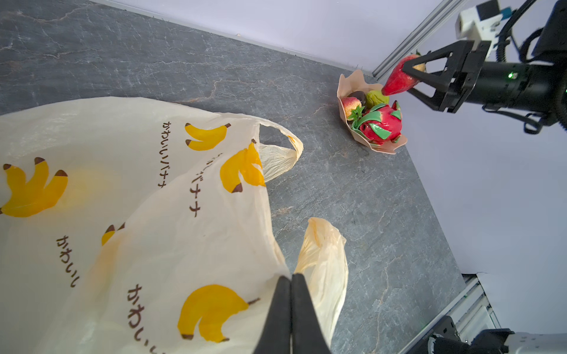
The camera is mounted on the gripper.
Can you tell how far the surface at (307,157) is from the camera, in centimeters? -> The camera is 46.5 centimeters from the surface at (307,157).
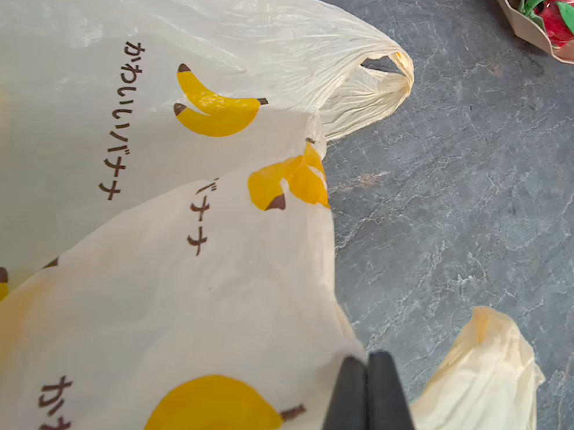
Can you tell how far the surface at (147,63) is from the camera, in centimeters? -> The camera is 26.7 centimeters from the surface at (147,63).
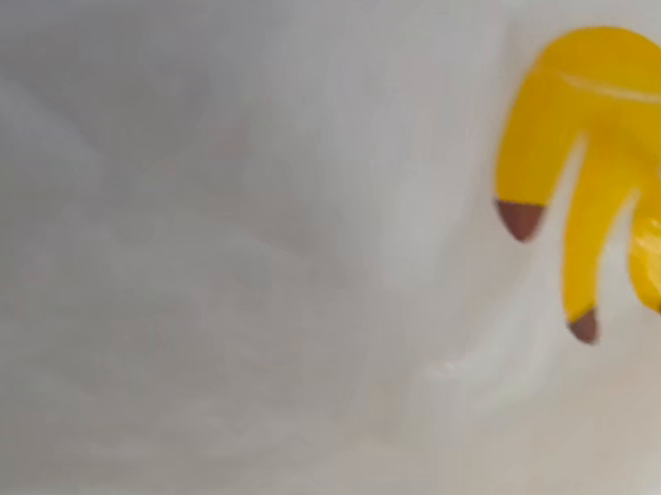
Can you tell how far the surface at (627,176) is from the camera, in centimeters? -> The camera is 13.1 centimeters from the surface at (627,176).
